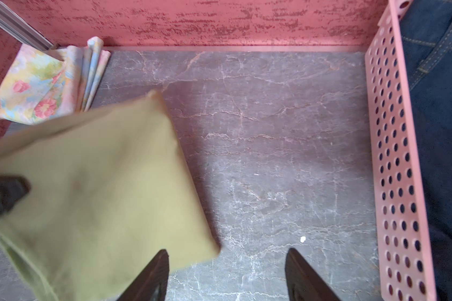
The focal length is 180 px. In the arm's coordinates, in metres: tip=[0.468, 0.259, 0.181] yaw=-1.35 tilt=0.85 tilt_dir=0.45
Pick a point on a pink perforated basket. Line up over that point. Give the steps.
Pink perforated basket: at (407, 284)
Where the gripper would land: (253, 240)
Offset right in the image ≈ 0.141 m
Offset up in the image ≈ -0.032 m
Image right, in the arm's axes = (cos(yaw), sin(yaw)) = (cos(-1.35), sin(-1.35)) = (0.219, -0.976)
Image up, in the arm's axes = (-sin(yaw), cos(yaw)) = (0.976, 0.219)
Move = offset right * image right + offset up * image up = 0.141 * (0.219, -0.976) + (-0.032) * (0.976, 0.219) = (0.000, -0.145) m
Goal = tip + move = (0.468, 0.259) + (0.000, -0.145) = (0.468, 0.114) m
Distance to move = sqrt(0.000^2 + (-0.145)^2) = 0.145 m
Lined up before the move (within 0.02 m)? 0.145 >= 0.02, so no
